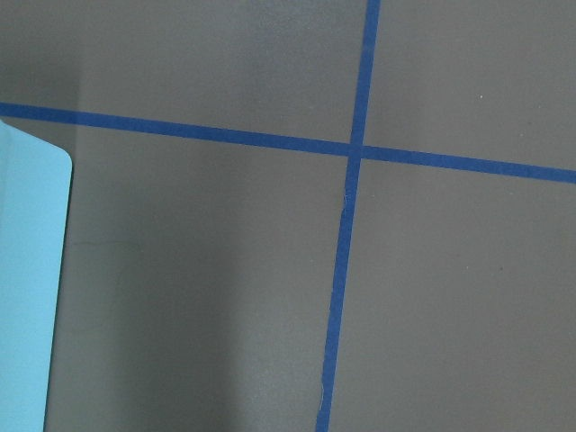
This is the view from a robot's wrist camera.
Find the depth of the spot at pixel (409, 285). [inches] 13.3 inches
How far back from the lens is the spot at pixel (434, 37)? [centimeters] 33.2 centimeters
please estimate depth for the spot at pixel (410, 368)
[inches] 13.4 inches
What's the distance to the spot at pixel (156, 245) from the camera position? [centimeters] 32.7 centimeters
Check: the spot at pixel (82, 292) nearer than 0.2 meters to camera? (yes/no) no
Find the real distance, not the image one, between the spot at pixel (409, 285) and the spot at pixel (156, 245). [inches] 8.1 inches
